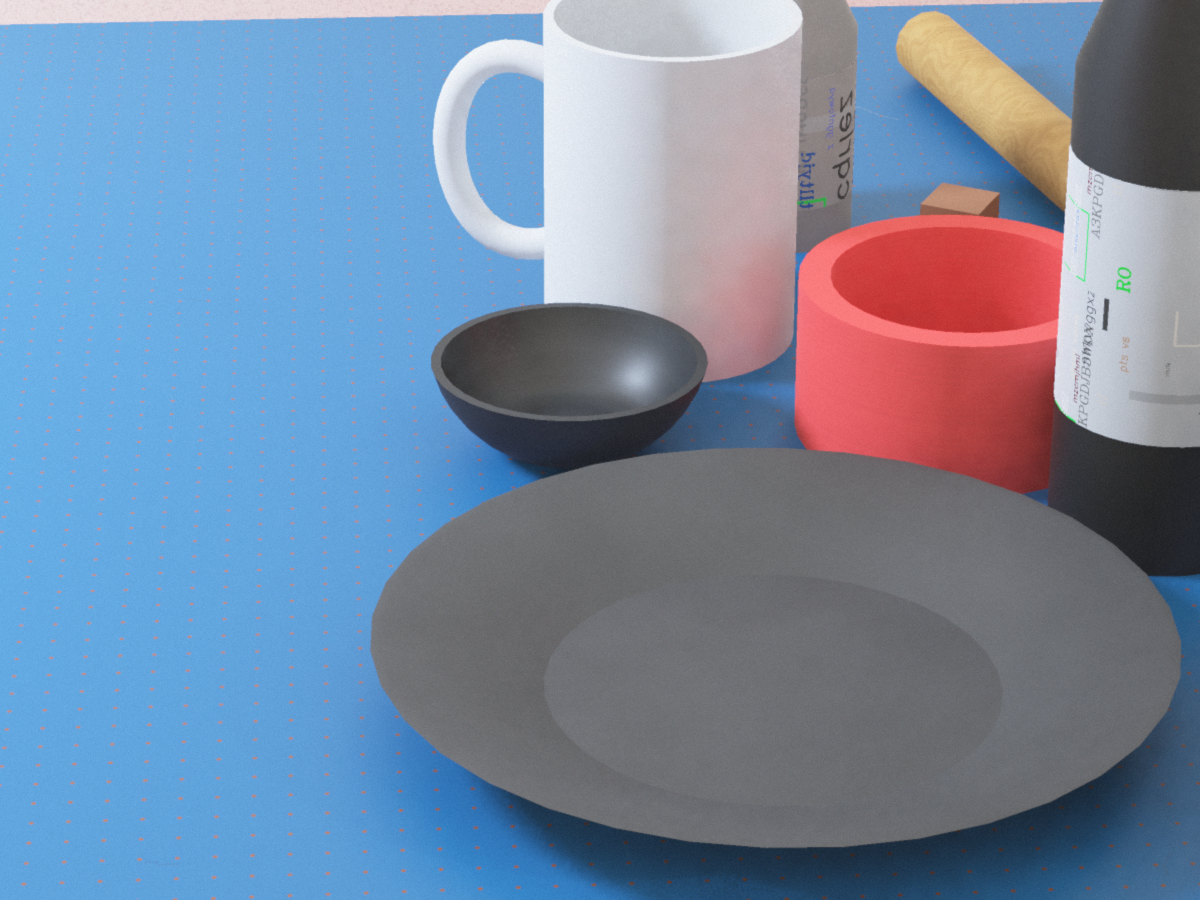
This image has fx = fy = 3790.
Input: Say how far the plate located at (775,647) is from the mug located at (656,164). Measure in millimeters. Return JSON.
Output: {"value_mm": 185}
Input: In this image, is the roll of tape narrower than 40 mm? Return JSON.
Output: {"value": false}
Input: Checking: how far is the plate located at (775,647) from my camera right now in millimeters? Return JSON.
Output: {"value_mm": 1001}
